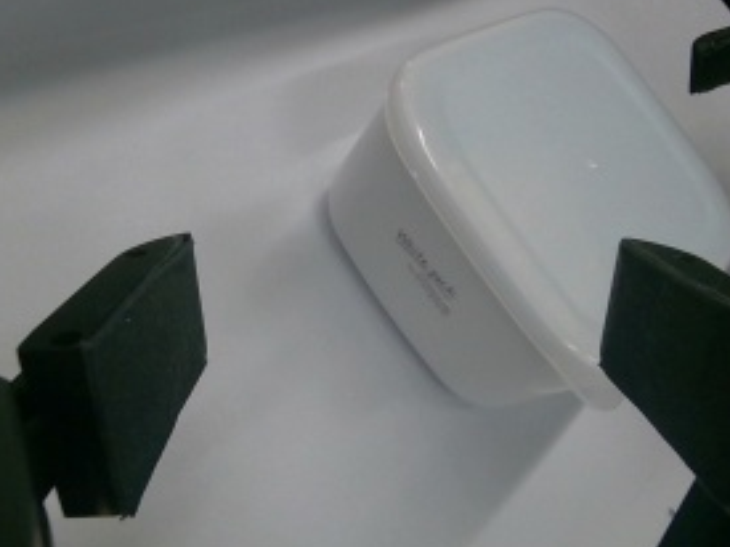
Measured from the camera, is pixel 301,261 farther than pixel 322,508? Write 1 for yes and 0 for no.
1
Measured from the camera, is pixel 619,234 farther than pixel 529,431? Write 1 for yes and 0 for no.
0
Measured from the camera, is pixel 242,179 farther than pixel 489,335? Write 1 for yes and 0 for no.
1
What distance is pixel 285,91 from the camera at (millimetres)? Number only.
228
What's the distance between pixel 242,179 and pixel 489,335 (millimetres)? Number only.
100
